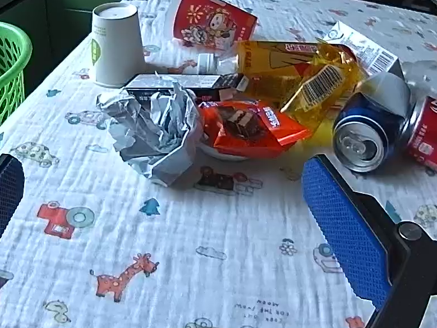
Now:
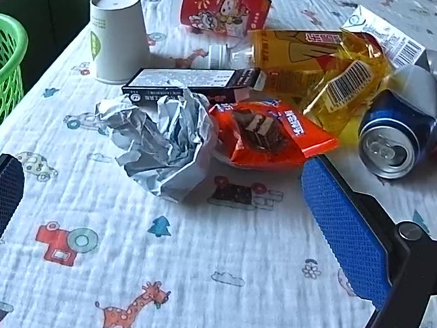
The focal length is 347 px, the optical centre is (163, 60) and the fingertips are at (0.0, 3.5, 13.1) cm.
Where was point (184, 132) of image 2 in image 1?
[173, 123]
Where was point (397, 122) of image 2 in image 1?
[366, 118]
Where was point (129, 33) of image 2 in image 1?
[127, 42]
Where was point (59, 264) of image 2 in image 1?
[58, 237]
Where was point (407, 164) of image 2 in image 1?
[377, 158]
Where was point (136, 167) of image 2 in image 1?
[130, 153]
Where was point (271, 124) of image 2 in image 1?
[251, 118]
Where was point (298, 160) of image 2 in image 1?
[275, 148]
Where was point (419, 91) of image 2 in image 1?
[389, 94]
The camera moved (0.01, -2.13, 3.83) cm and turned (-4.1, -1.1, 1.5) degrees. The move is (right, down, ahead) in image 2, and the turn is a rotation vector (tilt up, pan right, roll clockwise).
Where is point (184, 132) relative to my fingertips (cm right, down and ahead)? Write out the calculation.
Same point in image 1: (173, 123)
Lens distortion: small
With the camera's turn undone = (173, 123) rotated by (4.1, 1.1, -1.5) degrees = (181, 97)
Shift in y = 97 - 132 = -35 px
Pixels from centre = 97 - 60 = 37 px
Depth = (focal length · move down - pixels from centre · move ahead) / shift = (347 · (-2.13) - 37 · 3.83) / (-35) = (-739.11 - 141.71) / (-35) = -880.82 / (-35) = 25.2 cm
Right of the camera ≈ 1.5 cm
Down from the camera ≈ 5.4 cm
Offset = (right, down, depth) - fingertips = (1.5, 5.4, 25.2) - (0.0, 3.5, 13.1) = (1.5, 1.9, 12.1) cm
Would the fingertips close on that exact spot? no
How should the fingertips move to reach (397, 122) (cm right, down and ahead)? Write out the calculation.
Same point in image 1: (366, 118)
Lens distortion: too large to triangulate
Depth by eye ≈ 22.5 cm
Right of the camera ≈ 18.4 cm
Down from the camera ≈ 4.9 cm
Offset = (right, down, depth) - fingertips = (18.4, 4.9, 22.5) - (0.0, 3.5, 13.1) = (18.4, 1.4, 9.4) cm
Would the fingertips close on that exact spot? no
